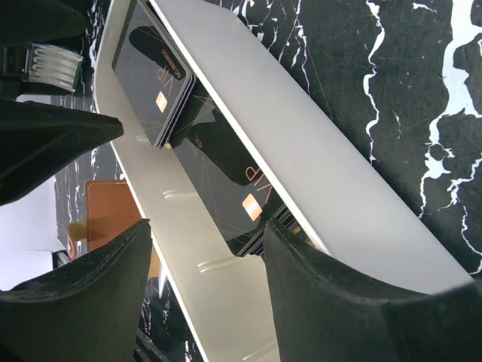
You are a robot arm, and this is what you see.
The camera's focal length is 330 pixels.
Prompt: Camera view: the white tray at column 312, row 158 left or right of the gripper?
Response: Right

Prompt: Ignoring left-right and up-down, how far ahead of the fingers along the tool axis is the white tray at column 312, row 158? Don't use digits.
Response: Two centimetres

